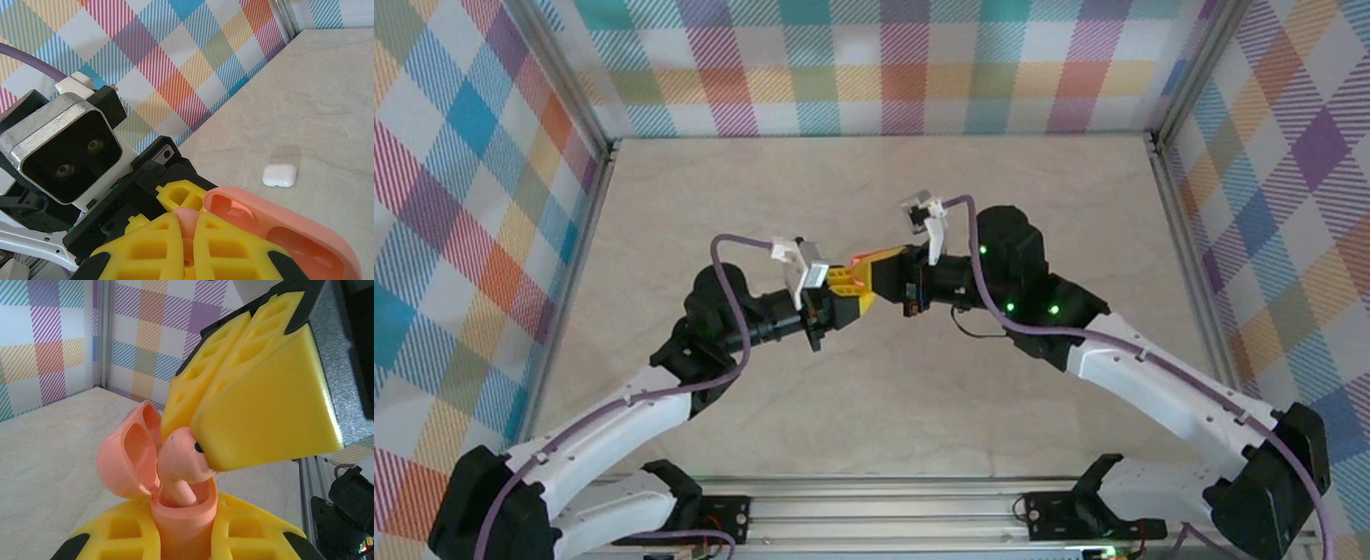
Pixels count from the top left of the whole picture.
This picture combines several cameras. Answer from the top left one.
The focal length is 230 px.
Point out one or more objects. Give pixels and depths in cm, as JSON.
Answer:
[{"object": "table", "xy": [328, 105], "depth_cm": 47.2}]

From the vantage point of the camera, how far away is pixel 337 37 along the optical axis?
58.9 centimetres

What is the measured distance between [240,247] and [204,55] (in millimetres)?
680

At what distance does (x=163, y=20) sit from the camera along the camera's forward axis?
1.975 feet

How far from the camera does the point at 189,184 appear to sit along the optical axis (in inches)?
5.17

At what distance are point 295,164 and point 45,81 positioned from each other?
59.1cm

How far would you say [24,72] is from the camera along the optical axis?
531 millimetres

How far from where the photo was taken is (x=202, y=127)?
69.7 centimetres

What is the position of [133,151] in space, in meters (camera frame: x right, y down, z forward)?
(-0.035, 0.008, 0.162)

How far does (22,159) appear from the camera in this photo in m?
0.087

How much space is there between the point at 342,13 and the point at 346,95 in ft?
0.920

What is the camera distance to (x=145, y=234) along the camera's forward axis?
0.073m

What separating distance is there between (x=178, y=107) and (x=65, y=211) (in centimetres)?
52.4

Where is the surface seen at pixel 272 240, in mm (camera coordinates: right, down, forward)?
(34, 38, 86)

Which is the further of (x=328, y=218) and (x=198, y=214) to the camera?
(x=328, y=218)

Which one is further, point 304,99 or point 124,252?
point 304,99

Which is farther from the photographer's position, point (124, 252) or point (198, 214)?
point (198, 214)

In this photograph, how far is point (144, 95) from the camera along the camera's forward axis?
0.661 meters
